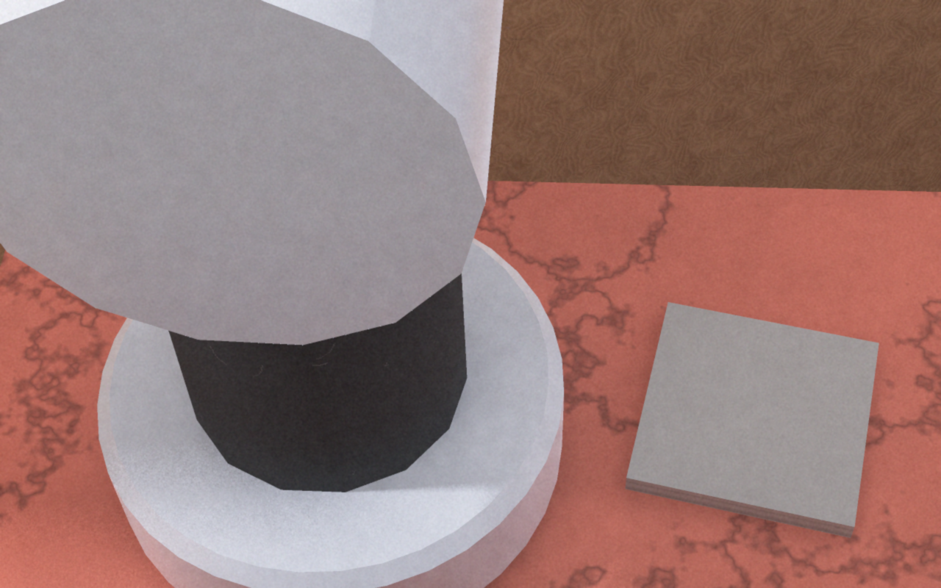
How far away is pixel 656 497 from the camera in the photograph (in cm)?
41.6

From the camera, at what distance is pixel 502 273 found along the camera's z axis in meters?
0.420

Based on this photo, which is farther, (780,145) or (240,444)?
(780,145)

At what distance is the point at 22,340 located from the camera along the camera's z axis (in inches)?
17.88

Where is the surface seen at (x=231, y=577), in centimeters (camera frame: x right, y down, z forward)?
(-5.8, 6.9, 37.0)

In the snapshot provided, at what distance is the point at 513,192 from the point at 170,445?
148mm

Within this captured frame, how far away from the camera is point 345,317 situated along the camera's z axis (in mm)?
294

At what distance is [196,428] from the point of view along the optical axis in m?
0.392

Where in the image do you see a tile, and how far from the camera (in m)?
(756, 419), 0.423 m

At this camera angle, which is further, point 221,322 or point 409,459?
point 409,459

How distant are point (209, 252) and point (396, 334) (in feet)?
0.225

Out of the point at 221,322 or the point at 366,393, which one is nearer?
the point at 221,322

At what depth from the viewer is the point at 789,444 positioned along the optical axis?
418 mm

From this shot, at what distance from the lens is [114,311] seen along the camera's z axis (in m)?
0.298

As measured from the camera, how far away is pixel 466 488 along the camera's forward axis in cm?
38.0

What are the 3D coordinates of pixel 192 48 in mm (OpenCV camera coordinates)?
(-43, -38, 239)

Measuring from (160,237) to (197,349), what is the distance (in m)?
0.071

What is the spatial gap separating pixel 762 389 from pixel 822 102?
1.448 ft
